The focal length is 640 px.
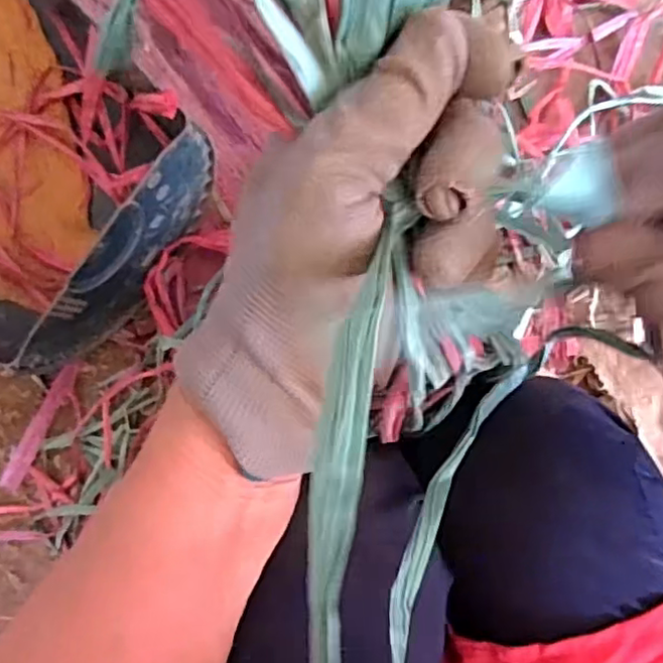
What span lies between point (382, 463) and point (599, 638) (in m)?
0.12

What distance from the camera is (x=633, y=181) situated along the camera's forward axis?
6.98 inches

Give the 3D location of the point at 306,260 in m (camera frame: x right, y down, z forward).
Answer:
(-0.007, -0.019, 0.187)

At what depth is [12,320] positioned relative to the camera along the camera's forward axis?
63.8 centimetres

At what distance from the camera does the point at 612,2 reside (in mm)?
724

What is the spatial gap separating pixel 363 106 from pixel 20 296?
1.903 ft

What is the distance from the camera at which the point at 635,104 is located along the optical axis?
68.0 centimetres

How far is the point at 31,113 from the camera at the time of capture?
0.71 m

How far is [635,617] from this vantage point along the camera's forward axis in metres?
0.26

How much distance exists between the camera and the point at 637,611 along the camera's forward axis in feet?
0.86

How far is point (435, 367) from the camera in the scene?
0.747ft

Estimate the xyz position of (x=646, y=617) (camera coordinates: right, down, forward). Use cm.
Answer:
(13.5, 12.4, 26.4)

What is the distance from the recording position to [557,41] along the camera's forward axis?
2.270ft

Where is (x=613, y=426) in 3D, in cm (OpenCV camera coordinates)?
(13.0, 4.6, 29.6)
